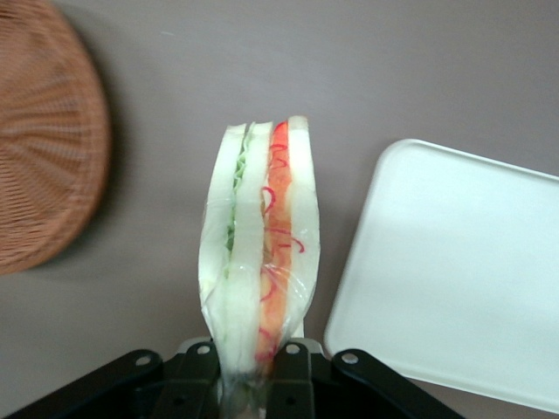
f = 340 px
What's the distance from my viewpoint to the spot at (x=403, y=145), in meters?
Maybe 0.350 m.

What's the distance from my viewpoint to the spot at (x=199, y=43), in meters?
Maybe 0.337 m.

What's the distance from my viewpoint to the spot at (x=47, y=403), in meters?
Maybe 0.091 m.

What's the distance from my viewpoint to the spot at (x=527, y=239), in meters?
Maybe 0.366 m.

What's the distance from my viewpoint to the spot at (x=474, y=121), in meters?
Maybe 0.345 m.

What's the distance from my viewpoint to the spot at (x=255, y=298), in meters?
Maybe 0.137 m.

